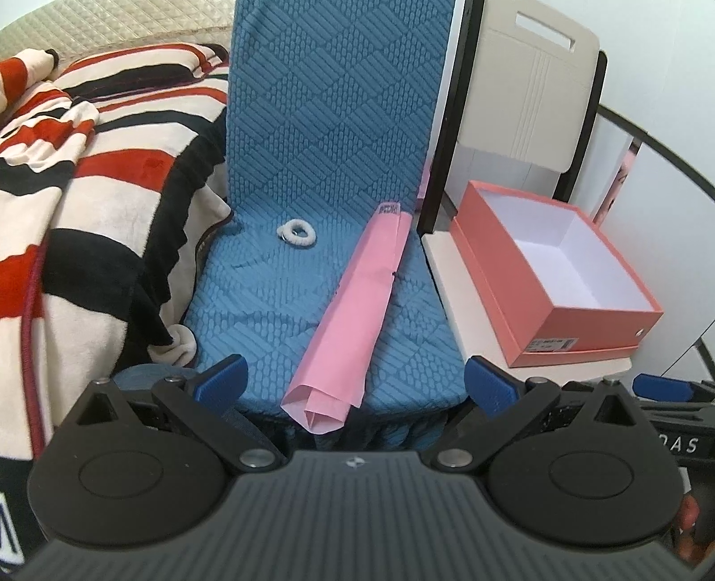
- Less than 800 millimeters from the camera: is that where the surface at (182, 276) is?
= Yes
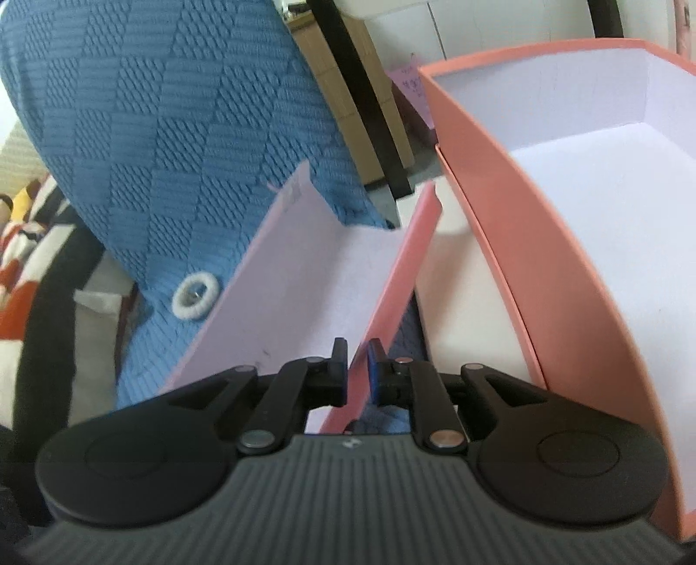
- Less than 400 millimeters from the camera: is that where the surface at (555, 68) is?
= Yes
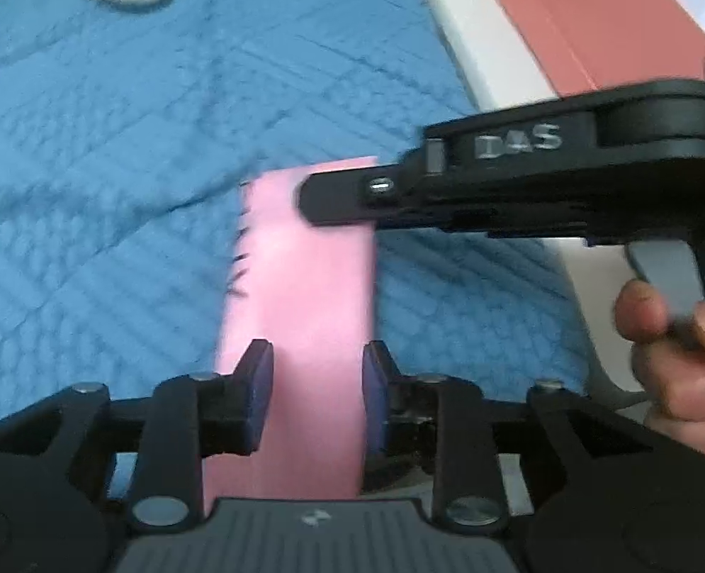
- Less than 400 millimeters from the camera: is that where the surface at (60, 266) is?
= Yes
